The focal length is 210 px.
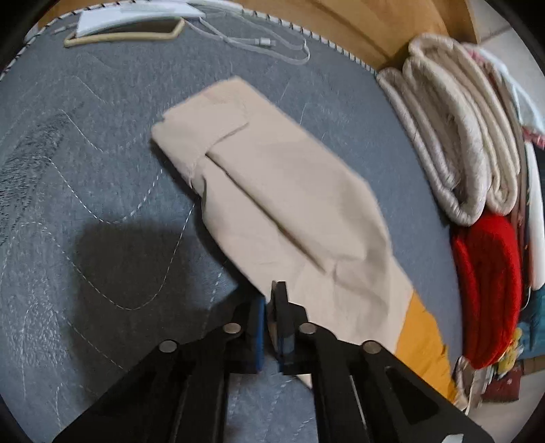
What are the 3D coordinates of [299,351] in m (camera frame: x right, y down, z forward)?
(0.011, 0.047, 0.071)

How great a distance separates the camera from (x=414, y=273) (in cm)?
25.1

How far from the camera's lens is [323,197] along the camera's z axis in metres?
0.148

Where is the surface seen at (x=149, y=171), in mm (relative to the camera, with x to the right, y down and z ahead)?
(-74, -36, 108)

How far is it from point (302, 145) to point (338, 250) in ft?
0.285

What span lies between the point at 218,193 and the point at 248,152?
3.8cm

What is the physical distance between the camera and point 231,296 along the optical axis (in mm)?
117

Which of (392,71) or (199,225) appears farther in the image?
(392,71)

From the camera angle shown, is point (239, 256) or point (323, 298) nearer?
point (239, 256)

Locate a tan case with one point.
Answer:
(125, 32)

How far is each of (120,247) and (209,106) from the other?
107 millimetres

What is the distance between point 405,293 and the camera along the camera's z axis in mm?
198

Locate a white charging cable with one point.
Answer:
(258, 42)

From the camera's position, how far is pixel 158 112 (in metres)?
0.118

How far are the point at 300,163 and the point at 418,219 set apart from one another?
0.295 meters

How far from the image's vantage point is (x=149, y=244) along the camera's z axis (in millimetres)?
100

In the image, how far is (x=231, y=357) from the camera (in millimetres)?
66

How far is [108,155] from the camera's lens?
0.311ft

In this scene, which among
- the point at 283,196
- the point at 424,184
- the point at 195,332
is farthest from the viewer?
the point at 424,184
